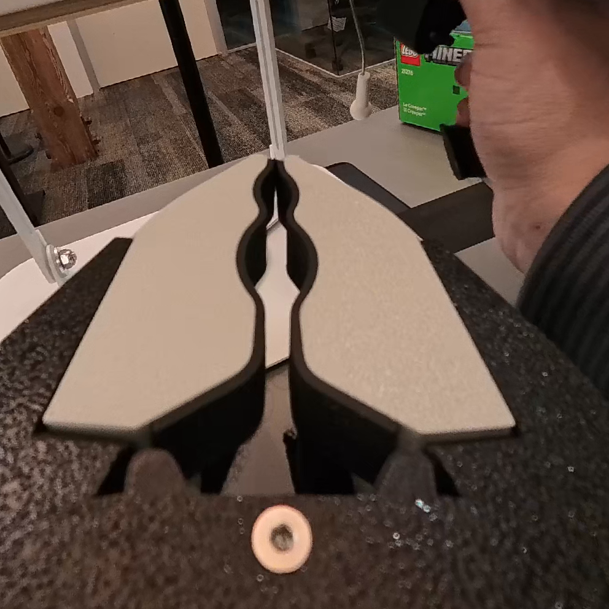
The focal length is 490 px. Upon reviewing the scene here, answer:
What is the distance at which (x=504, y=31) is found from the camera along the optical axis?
5.39 inches

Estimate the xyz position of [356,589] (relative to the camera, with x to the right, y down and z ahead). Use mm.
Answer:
(5, 25, 54)

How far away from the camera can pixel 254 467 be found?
0.191 meters

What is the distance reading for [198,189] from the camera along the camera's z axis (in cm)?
10.5

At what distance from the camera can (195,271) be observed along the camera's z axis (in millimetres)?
88

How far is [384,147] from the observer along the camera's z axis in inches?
13.94

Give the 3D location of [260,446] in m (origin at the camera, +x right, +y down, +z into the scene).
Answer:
(-0.017, 0.048, 0.197)

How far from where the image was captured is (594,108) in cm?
13.6

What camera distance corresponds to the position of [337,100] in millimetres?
2221

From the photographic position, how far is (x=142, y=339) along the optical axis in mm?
77

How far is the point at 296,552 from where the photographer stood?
0.058 metres
